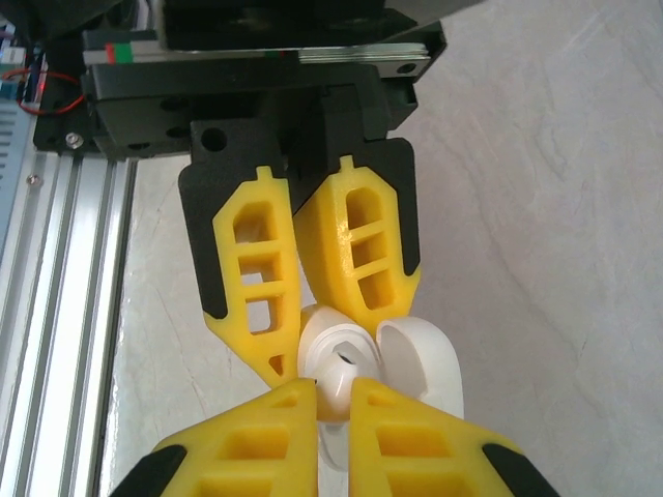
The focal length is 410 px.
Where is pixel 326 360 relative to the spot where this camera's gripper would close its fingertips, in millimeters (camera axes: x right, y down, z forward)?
(-1, -7, 10)

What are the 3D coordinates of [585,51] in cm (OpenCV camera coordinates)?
(35.1, -27.0, 54.6)

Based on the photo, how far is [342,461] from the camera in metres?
0.101

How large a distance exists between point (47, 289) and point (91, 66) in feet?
1.025

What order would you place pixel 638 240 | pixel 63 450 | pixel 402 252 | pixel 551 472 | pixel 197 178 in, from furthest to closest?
pixel 638 240
pixel 551 472
pixel 63 450
pixel 402 252
pixel 197 178

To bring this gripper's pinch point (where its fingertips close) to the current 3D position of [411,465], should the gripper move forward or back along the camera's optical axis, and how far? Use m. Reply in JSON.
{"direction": "back", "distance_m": 0.035}

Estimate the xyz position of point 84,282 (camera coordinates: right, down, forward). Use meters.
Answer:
(-0.206, 0.027, 0.344)

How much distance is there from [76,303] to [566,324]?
465 mm

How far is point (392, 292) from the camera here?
12.2cm

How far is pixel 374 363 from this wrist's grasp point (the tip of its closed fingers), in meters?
0.019

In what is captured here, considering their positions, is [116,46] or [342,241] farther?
[342,241]

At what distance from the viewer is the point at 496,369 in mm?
390

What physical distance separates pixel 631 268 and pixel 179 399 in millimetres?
490

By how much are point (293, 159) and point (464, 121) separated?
1.297 ft

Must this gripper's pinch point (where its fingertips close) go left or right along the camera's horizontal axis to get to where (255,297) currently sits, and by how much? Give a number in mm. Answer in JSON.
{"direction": "left", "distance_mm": 20}

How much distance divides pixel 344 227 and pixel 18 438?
1.099 feet

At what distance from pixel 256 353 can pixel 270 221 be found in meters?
0.036

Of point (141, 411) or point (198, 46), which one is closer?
point (198, 46)

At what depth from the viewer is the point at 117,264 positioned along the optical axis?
0.353 metres

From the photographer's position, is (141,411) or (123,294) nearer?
(141,411)

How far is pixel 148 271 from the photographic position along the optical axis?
1.168 feet

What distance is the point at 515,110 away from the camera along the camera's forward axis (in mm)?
491

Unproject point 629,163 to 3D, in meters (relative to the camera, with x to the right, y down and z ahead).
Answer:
(0.376, -0.108, 0.501)

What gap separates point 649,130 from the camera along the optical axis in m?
0.524

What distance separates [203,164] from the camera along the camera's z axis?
4.02 inches

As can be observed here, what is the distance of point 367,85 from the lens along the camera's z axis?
0.117 m

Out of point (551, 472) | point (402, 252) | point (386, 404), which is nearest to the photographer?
point (386, 404)
